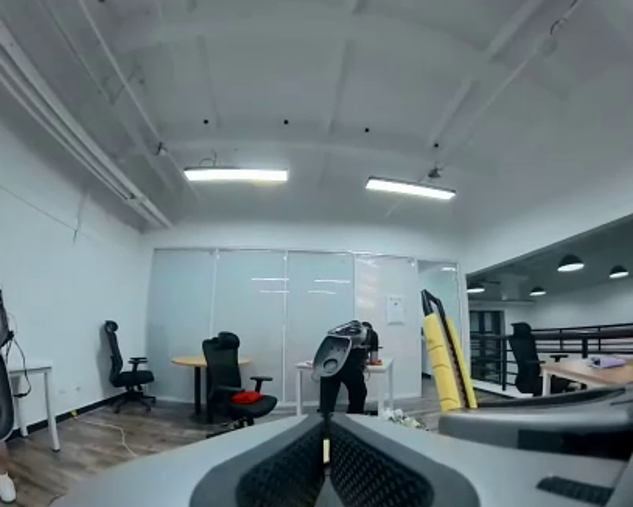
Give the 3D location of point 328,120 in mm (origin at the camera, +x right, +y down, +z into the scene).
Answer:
(150, -1737, 2967)

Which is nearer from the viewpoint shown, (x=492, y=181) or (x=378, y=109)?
(x=378, y=109)

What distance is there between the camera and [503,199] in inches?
129.84

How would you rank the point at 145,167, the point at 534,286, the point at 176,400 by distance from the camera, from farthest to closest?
1. the point at 534,286
2. the point at 145,167
3. the point at 176,400

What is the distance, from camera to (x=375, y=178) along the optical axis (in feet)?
9.167

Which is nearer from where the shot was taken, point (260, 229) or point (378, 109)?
point (378, 109)

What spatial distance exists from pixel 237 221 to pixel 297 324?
191.6 centimetres

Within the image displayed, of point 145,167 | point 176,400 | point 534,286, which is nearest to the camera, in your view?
point 176,400

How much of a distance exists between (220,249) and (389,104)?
122.61 inches

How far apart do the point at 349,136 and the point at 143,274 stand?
3.688 metres

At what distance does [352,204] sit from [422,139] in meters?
1.543

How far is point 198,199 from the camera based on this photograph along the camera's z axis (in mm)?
3679

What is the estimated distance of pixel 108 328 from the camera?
7.846ft

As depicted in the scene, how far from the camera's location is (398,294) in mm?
3714

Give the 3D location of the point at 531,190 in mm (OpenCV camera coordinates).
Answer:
(3065, -1069, 2729)

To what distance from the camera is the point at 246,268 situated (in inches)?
139.27

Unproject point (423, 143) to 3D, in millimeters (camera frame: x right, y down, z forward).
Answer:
(1560, -1686, 3287)

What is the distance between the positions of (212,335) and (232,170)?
7.383ft

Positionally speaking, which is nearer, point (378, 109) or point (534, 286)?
point (378, 109)

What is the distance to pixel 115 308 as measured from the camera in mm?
2642

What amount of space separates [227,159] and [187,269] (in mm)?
1798

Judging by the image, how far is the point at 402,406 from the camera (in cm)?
276.2

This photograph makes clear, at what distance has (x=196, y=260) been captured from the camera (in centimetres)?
349.4
